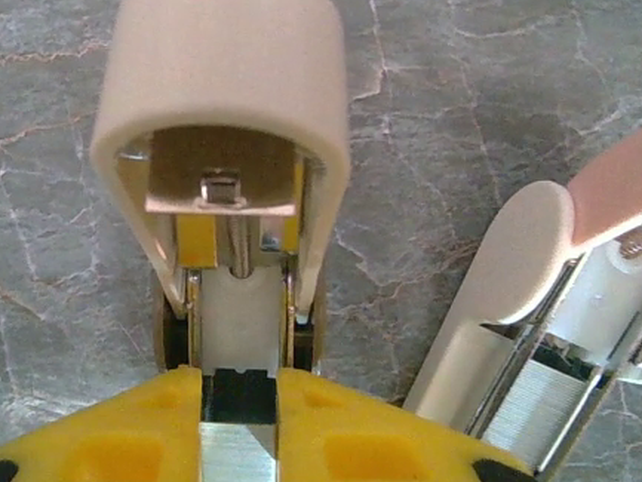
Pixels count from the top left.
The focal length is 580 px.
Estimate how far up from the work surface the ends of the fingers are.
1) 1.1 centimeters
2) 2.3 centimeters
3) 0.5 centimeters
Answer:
2
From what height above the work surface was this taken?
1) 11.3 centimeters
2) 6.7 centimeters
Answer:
1
